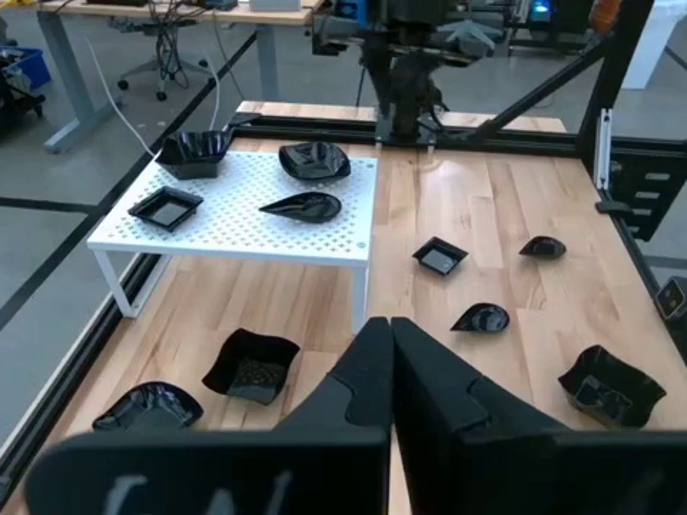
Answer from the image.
Query: Distance from camera: which is greater, the surface at (113, 198) or the surface at (471, 43)?
Result: the surface at (113, 198)
Query: Does the surface at (431, 332) appear deeper in the image than the surface at (152, 67)?
Result: nope
Query: What is the Euclidean distance between the surface at (471, 43) and the surface at (152, 67)? I need it in m. Round it.
Result: 3.3m
Query: Range to the surface at (110, 56)? I need it in m. Round it.
Result: 3.5m
Query: For the log: distance between the surface at (192, 42) and the surface at (110, 56)? I need it in m. Round it.
Result: 0.6m
Query: What is the depth value of the surface at (621, 218)? I need it in m. Round it.
Result: 0.8m
Query: How far off is the surface at (192, 42) from whoever took this picture? I need it in m. Round it.
Result: 3.6m
